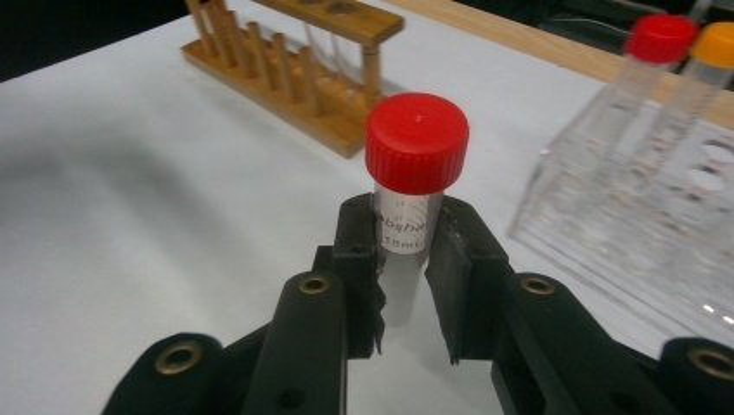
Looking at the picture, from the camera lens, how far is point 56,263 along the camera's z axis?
241mm

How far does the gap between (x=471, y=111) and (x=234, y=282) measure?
0.23 meters

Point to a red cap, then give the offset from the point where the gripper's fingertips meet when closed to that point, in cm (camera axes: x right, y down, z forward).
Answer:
[416, 144], offset (0.1, -1.9, -3.9)

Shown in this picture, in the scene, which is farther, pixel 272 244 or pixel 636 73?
pixel 272 244

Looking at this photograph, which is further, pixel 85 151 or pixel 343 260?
pixel 85 151

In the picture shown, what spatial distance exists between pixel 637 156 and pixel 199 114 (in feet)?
1.08

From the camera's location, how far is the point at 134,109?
34.8 centimetres

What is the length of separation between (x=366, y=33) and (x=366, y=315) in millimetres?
214

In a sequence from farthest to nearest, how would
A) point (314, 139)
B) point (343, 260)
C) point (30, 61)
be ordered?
point (30, 61) → point (314, 139) → point (343, 260)

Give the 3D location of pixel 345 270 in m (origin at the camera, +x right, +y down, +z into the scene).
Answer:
(-0.004, 0.013, 0.076)

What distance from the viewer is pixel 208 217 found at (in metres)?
0.26

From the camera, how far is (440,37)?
409 mm

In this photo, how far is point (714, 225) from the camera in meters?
0.16

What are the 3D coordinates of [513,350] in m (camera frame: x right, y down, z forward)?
(0.028, 0.028, 0.072)

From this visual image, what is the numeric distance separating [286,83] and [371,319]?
0.27m

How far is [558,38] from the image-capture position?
437mm

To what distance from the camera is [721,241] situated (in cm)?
15.3

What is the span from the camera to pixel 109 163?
0.30 m
